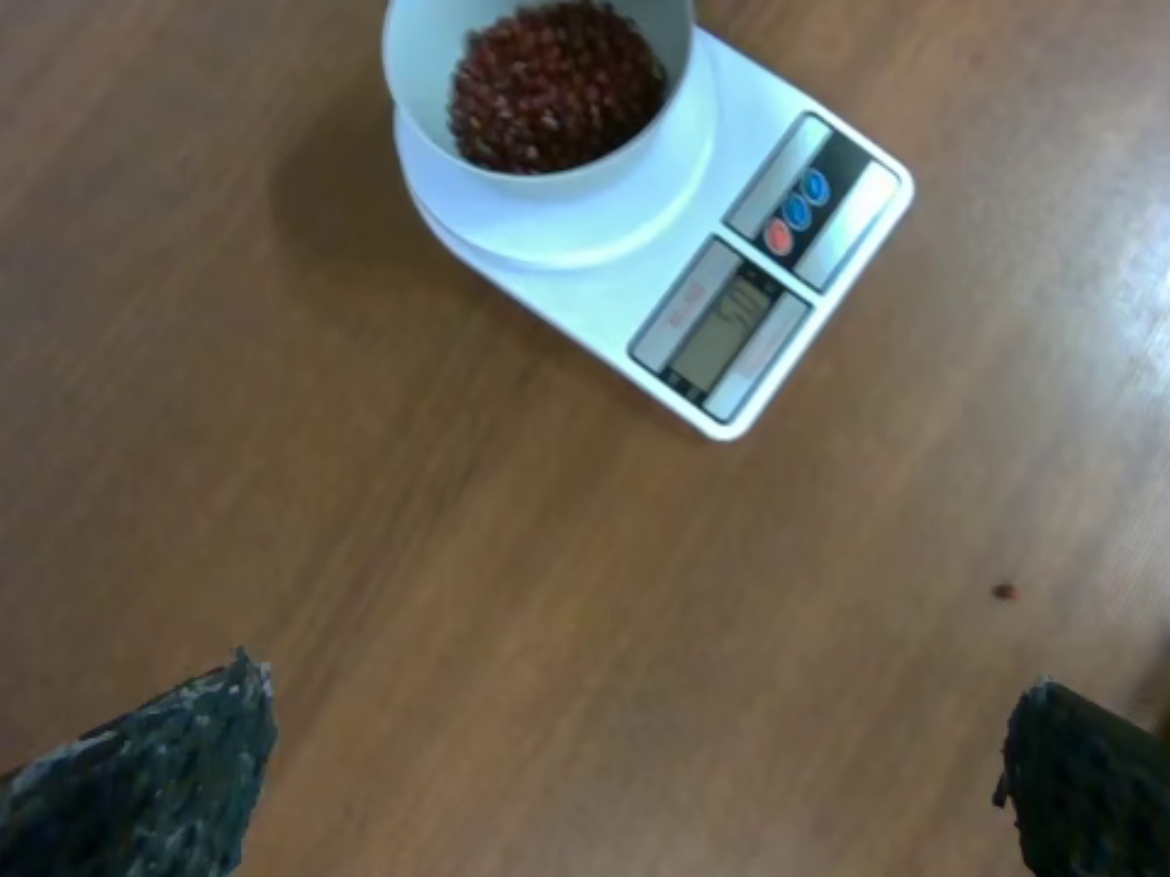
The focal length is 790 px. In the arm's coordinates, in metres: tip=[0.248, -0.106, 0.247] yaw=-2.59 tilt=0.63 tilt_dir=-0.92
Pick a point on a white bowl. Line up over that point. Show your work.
White bowl: pixel (403, 49)
Where the gripper would land: (691, 617)
Offset right in the image ≈ -0.112 m
Offset up in the image ≈ 0.222 m
Image right, in the arm's axes = (cos(yaw), sin(yaw)) = (cos(-2.59), sin(-2.59)) = (-0.852, -0.524)
Image up, in the arm's axes = (-sin(yaw), cos(yaw)) = (0.524, -0.852)
Move = offset right * image right + offset up * image up = -0.112 * (-0.852, -0.524) + 0.222 * (0.524, -0.852) = (0.212, -0.130) m
Goal = tip + move = (0.248, -0.106) + (0.212, -0.130) = (0.460, -0.236) m
Distance to move = sqrt(0.212^2 + (-0.130)^2) = 0.249 m
Lined up to begin with (within 0.02 m)? 0.249 >= 0.02, so no
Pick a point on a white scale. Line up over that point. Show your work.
White scale: pixel (686, 266)
Where the gripper would land: (691, 617)
Offset right in the image ≈ -0.002 m
Offset up in the image ≈ 0.153 m
Image right, in the arm's axes = (cos(yaw), sin(yaw)) = (cos(-2.59), sin(-2.59)) = (-0.852, -0.524)
Image up, in the arm's axes = (-sin(yaw), cos(yaw)) = (0.524, -0.852)
Move = offset right * image right + offset up * image up = -0.002 * (-0.852, -0.524) + 0.153 * (0.524, -0.852) = (0.082, -0.129) m
Goal = tip + move = (0.248, -0.106) + (0.082, -0.129) = (0.330, -0.235) m
Distance to move = sqrt(0.082^2 + (-0.129)^2) = 0.153 m
Lined up to begin with (within 0.02 m)? 0.153 >= 0.02, so no
